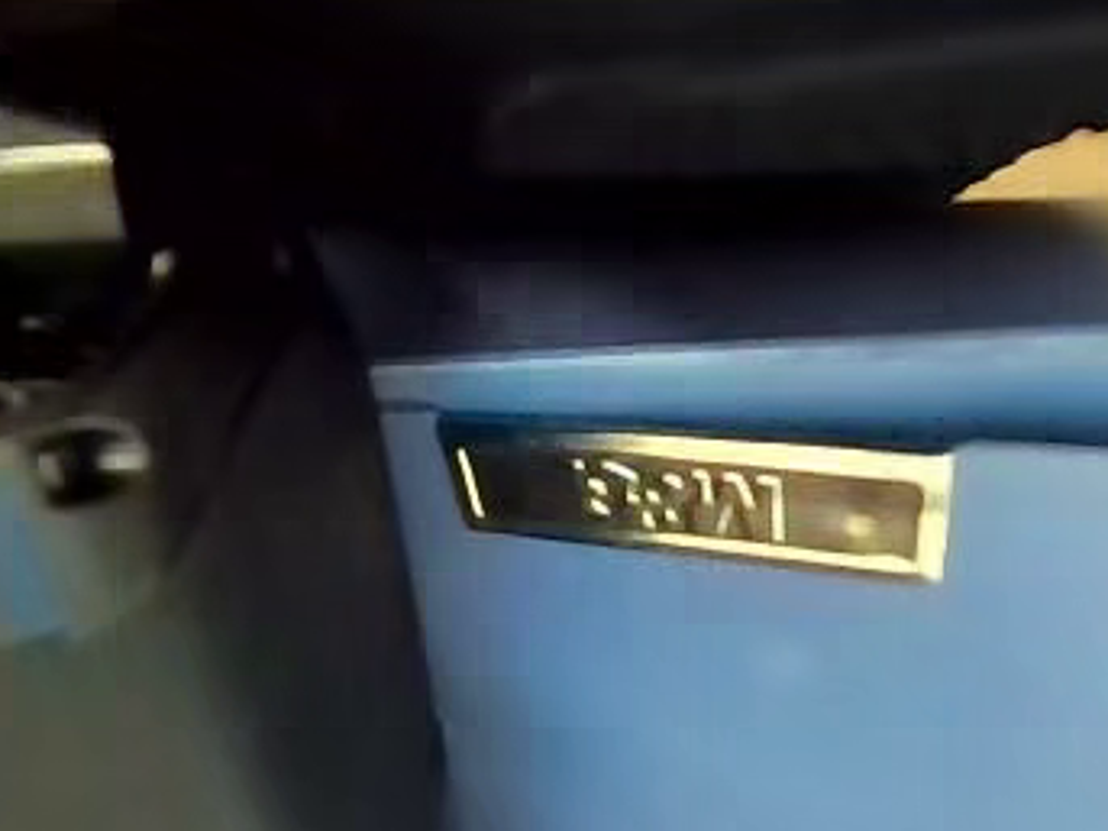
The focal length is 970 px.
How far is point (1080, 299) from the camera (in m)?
0.060
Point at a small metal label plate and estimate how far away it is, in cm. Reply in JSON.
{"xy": [841, 509], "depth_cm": 6.5}
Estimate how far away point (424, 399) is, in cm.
7.0
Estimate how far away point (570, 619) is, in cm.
7.6
